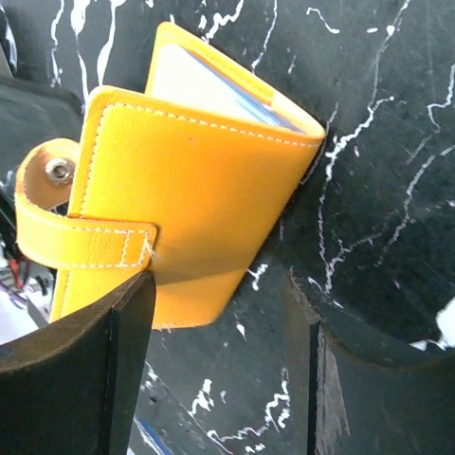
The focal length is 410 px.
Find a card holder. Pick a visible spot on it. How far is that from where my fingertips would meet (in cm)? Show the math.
Where the fingertips would meet: at (214, 280), depth ≈ 14.9 cm
Card holder: at (178, 191), depth ≈ 12.7 cm
Forward = object depth - fingertip depth = 12.7 - 14.9 = -2.2 cm
Right of the fingertips ≈ -1.0 cm
Down from the fingertips ≈ -3.0 cm
Total distance = √(forward² + right² + down²) = √((-2.2)² + (-1.0)² + (-3.0)²) = 3.9 cm
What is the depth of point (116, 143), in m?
0.11
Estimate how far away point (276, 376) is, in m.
0.19
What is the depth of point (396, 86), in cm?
11.9
